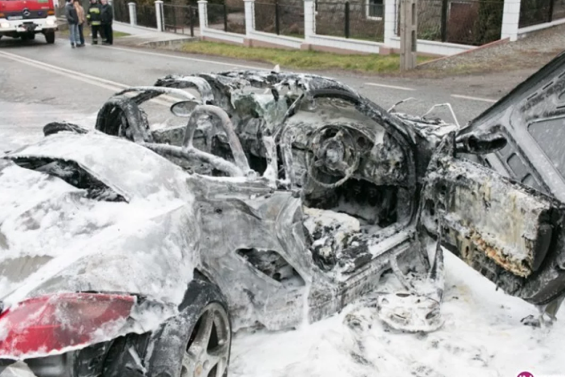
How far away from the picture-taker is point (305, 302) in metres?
3.49

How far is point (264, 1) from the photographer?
22912mm

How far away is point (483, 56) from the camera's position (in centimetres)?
1457

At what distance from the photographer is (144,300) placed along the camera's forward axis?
251cm

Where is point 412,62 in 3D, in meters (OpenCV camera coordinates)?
(3.09, -3.01, 14.12)

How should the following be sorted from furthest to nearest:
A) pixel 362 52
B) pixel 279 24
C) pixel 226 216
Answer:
1. pixel 279 24
2. pixel 362 52
3. pixel 226 216

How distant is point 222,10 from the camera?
75.9 ft

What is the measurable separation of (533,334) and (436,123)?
188cm

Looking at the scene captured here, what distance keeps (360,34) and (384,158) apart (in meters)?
14.5

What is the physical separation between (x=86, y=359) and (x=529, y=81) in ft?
10.5

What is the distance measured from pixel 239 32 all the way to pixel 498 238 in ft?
67.3

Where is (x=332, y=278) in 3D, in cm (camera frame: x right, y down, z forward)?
(31, 56, 367)

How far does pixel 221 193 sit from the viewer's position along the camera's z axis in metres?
3.14

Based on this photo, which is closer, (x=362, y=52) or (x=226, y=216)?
(x=226, y=216)

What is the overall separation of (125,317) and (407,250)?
2.40 meters

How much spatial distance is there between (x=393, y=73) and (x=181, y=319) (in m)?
12.4

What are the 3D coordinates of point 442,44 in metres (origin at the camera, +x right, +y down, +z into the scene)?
(4.29, -3.85, 15.92)

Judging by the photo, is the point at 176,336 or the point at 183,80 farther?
the point at 183,80

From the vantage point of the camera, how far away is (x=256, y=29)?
21490mm

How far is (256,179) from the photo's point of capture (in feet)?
10.6

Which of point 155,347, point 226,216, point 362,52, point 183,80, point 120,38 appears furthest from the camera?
point 120,38

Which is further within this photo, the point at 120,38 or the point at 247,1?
the point at 120,38

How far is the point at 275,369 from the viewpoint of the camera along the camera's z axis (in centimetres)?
337
